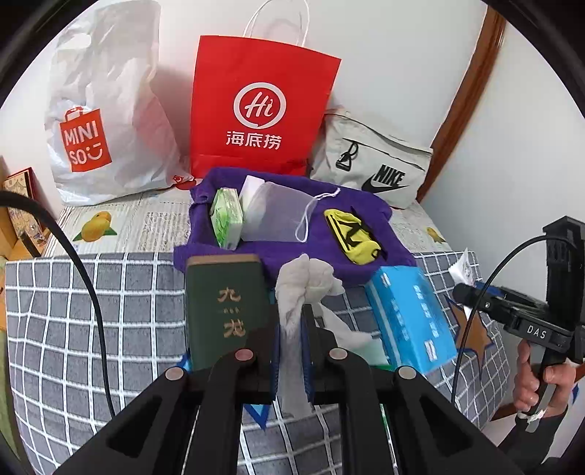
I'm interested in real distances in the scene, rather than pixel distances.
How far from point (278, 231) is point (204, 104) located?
0.796ft

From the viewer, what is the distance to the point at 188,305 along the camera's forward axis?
0.600 ft

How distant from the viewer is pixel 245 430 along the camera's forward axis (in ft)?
0.547

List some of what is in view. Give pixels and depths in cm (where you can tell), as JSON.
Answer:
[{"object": "red paper bag", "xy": [260, 106], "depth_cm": 30.4}, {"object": "Miniso bag", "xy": [102, 121]}, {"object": "green tissue packet", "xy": [227, 217], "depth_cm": 26.9}, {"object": "purple cloth", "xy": [283, 251], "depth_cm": 32.2}, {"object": "Nike bag", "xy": [369, 164], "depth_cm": 41.9}, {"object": "dark green box", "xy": [225, 307], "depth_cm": 18.8}]

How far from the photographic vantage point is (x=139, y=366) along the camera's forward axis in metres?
0.174

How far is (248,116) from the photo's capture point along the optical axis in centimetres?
31.4

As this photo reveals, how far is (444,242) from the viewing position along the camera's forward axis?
502 millimetres

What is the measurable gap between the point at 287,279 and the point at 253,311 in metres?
0.075

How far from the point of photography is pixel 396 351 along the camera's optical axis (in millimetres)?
243

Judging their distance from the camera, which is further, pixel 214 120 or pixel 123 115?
pixel 214 120

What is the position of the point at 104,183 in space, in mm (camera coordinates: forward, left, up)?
(248, 284, 109)

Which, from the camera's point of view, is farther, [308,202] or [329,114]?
[329,114]

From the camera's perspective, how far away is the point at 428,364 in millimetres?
202

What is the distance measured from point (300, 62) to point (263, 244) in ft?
0.971

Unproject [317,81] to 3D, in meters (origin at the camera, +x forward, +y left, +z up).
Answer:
(0.283, -0.047, 0.279)

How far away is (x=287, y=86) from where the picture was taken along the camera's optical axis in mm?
283

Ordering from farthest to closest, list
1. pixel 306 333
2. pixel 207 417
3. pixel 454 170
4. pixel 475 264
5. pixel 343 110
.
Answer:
1. pixel 454 170
2. pixel 475 264
3. pixel 343 110
4. pixel 306 333
5. pixel 207 417

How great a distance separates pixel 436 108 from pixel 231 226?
0.716 meters
